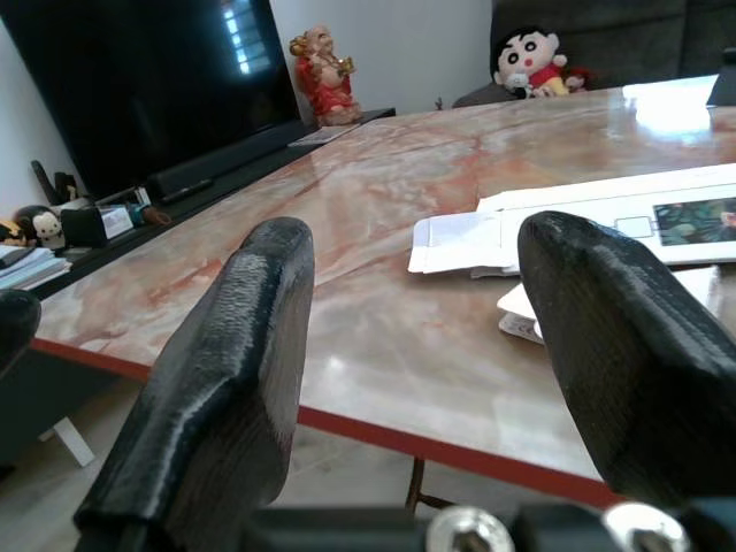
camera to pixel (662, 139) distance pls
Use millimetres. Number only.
513
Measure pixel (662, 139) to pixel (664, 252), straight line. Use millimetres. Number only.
305
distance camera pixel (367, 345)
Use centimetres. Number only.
28.9
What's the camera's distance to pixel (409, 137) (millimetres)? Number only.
784
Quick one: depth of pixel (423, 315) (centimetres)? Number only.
30.5
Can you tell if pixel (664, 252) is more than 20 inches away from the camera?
no
